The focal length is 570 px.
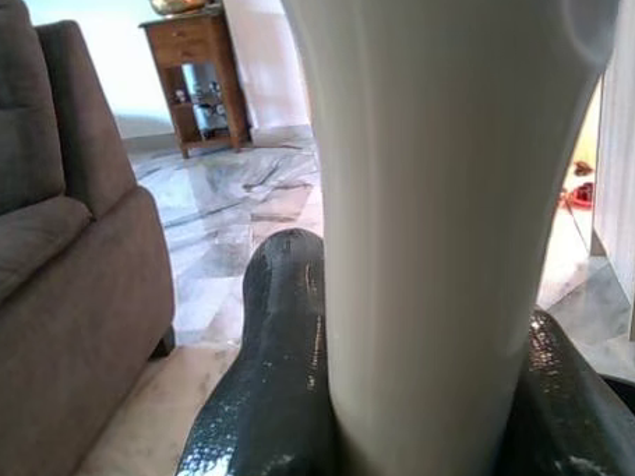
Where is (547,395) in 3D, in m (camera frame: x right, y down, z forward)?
(0.026, 0.018, 0.062)

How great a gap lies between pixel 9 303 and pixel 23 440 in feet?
0.732

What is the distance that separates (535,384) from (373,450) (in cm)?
2.0

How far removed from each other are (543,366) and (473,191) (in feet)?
0.080

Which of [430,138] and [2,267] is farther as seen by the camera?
[2,267]

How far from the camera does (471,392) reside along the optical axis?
0.185ft

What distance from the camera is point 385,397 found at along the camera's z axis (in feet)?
0.187

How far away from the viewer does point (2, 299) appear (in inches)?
36.04

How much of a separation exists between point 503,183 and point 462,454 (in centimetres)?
2.9

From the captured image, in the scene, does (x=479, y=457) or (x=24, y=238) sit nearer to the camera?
(x=479, y=457)

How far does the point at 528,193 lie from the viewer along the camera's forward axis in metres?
0.059

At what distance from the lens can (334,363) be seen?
0.061 metres

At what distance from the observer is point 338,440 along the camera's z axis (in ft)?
0.206

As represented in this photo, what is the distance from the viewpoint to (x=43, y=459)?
978 millimetres

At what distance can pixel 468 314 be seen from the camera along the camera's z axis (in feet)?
0.198

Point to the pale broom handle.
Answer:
(434,203)

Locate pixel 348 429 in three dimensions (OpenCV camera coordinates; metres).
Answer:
(0.003, 0.021, 0.061)

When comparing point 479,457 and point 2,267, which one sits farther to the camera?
point 2,267
